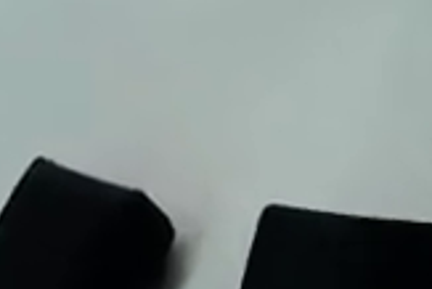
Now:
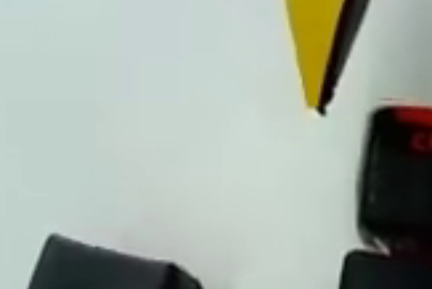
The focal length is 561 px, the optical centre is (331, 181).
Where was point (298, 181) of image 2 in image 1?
[291, 139]
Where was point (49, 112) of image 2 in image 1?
[76, 60]
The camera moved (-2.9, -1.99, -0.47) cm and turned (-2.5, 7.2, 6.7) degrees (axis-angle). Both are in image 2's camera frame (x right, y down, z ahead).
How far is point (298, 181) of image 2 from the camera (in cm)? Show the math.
Match in image 1: (291, 139)
Lens distortion: small
With the camera's turn undone = (291, 139) rotated by (2.5, -7.2, -6.7) degrees = (213, 123)
Shift in x = 213 − 298 = -85 px
Pixels from centre = 213 − 331 = -118 px
Depth = (focal length × move right − pixels from centre × move ahead) ÷ shift = (561 × (-2.9) − (-118) × (-0.47)) ÷ (-85) = (-1626.9 − 55.46) ÷ (-85) = -1682.36 ÷ (-85) = 19.8 cm
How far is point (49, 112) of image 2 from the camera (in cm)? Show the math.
Match in image 1: (76, 60)
Lens distortion: too large to triangulate
Estimated depth ≈ 22.2 cm
